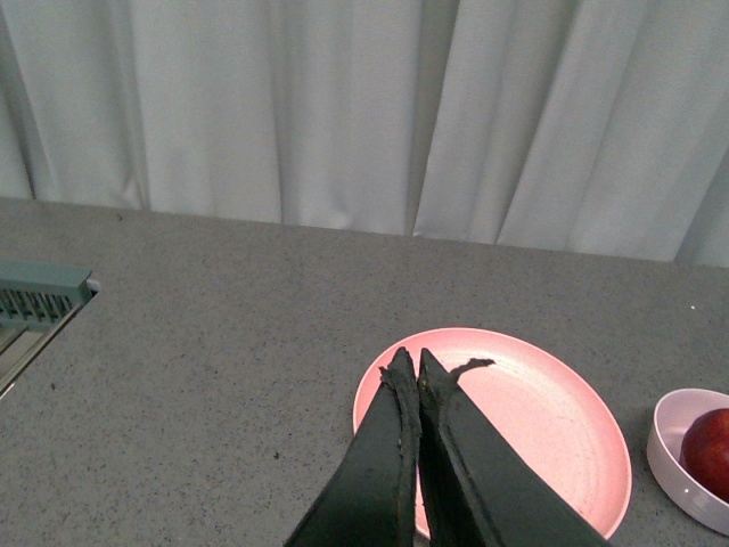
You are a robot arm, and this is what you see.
* **closest between the spot at (210, 434) and the spot at (504, 307):** the spot at (210, 434)
* **estimated depth of the spot at (136, 381):** 435 mm
* **d(the spot at (210, 434), the spot at (136, 381)):** 104 mm
* **camera range to the spot at (288, 262):** 614 mm
* **the spot at (715, 90) to the spot at (504, 307) straight line:** 356 mm
